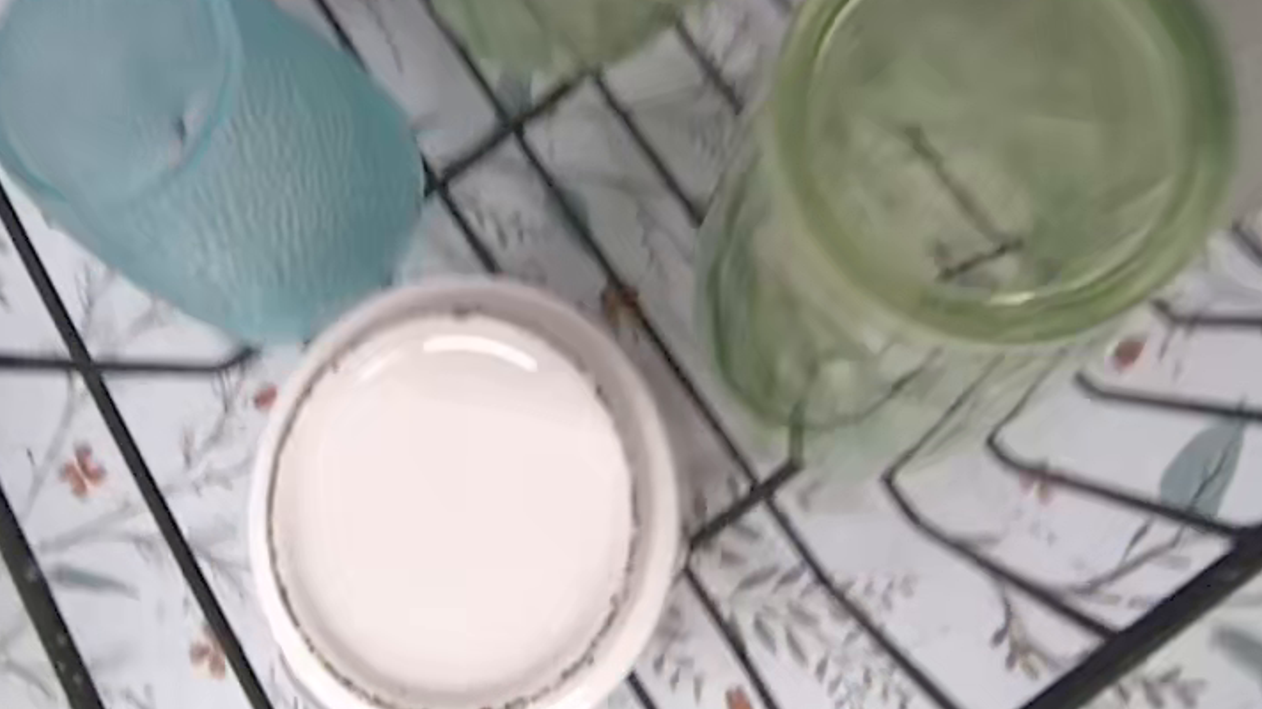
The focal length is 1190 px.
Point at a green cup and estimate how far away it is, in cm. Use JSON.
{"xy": [977, 178], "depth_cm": 15.8}
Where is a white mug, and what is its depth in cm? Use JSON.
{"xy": [470, 532], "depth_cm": 21.4}
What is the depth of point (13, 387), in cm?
35.3
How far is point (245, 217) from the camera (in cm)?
24.4
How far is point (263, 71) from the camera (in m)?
0.231
